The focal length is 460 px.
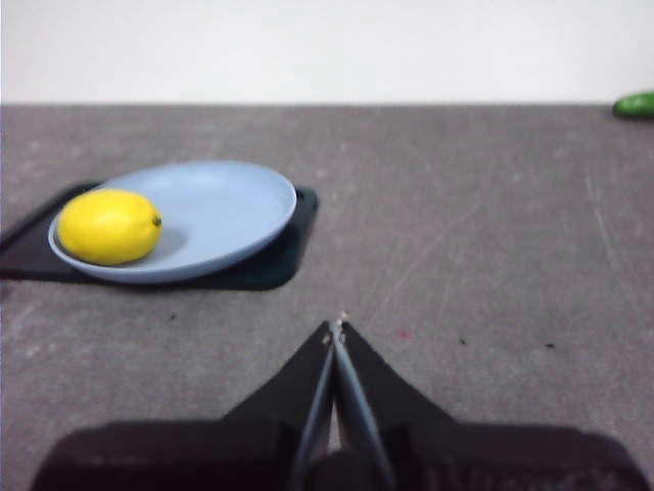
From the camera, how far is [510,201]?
1.493ft

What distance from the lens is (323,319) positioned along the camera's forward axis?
320 mm

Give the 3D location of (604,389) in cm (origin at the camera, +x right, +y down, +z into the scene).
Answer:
(15.2, 8.2, 26.2)

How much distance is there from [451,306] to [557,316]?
0.070 metres

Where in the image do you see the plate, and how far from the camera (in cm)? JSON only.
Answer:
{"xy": [230, 205], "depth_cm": 44.1}

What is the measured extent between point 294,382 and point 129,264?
0.310 metres

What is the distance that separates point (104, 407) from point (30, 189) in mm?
360

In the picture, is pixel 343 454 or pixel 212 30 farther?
pixel 212 30

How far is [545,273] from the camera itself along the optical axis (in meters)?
0.354

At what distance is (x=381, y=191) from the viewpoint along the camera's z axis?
0.484 meters

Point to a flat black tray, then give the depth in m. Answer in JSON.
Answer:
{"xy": [277, 262], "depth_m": 0.368}

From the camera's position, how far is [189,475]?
5.3 centimetres

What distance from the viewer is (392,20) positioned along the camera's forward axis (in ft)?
2.274

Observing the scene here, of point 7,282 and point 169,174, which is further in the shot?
point 169,174

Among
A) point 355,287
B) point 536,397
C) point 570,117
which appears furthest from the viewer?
point 570,117

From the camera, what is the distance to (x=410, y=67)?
72.4 cm

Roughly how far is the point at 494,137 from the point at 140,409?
0.522 metres

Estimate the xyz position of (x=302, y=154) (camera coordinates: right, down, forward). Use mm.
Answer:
(-40, -112, 576)

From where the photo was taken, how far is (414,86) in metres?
0.739
